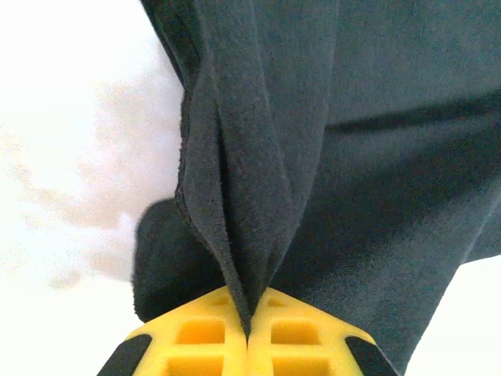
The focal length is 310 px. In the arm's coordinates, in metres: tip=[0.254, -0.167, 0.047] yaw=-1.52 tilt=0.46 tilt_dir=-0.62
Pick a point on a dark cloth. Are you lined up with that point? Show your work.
Dark cloth: at (340, 184)
Going straight down, the gripper lands at: (227, 273)
Offset right in the image ≈ 0.049 m
Offset up in the image ≈ 0.034 m
Image right, in the arm's axes = (cos(yaw), sin(yaw)) = (cos(-1.52), sin(-1.52)) = (0.051, -0.999)
Image up, in the arm's axes = (-sin(yaw), cos(yaw)) = (0.999, 0.051)
Move = offset right · image right + offset up · image up = 0.049 · (0.051, -0.999) + 0.034 · (0.999, 0.051) = (0.036, -0.047) m
New position = tip + move = (0.254, -0.167) + (0.036, -0.047) = (0.290, -0.214) m
Length of the move = √(0.036² + (-0.047)²) = 0.059 m
Lined up (within 0.02 m)? 0.059 ≥ 0.02, so no
